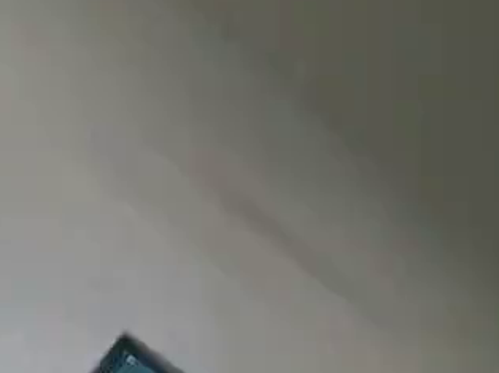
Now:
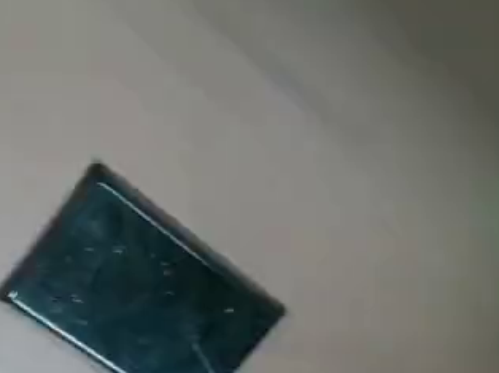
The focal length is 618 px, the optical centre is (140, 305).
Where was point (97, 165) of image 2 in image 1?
[125, 336]
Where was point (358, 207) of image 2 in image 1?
[376, 367]
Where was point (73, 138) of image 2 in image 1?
[102, 314]
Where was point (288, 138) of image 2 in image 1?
[308, 309]
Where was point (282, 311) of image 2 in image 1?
out of view
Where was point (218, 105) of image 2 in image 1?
[241, 281]
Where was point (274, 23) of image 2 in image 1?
[296, 207]
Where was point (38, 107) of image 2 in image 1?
[70, 287]
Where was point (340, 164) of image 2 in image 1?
[359, 330]
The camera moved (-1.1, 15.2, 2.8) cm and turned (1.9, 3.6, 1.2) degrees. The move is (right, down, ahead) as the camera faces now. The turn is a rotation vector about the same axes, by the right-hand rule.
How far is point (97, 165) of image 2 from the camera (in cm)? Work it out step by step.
Same point in image 1: (125, 336)
Lens distortion: small
Without the rotation = (125, 336) rotated by (-1.9, -3.6, -1.2) degrees = (87, 357)
Parallax in y = 357 - 165 = 192 px
Pixels from centre = 357 - 305 = 52 px
Depth = (focal length * move down - pixels from centre * move ahead) / parallax = (618 * 15.2 - 52 * 2.8) / 192 = (9393.6 - 145.6) / 192 = 9248 / 192 = 48.2 cm
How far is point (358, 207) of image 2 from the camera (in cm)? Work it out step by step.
Same point in image 1: (376, 367)
Lens distortion: small
Without the rotation = (376, 367) rotated by (-1.9, -3.6, -1.2) degrees = (335, 382)
Parallax in y = 382 - 207 = 175 px
Pixels from centre = 382 - 305 = 77 px
Depth = (focal length * move down - pixels from centre * move ahead) / parallax = (618 * 15.2 - 77 * 2.8) / 175 = (9393.6 - 215.6) / 175 = 9178 / 175 = 52.4 cm
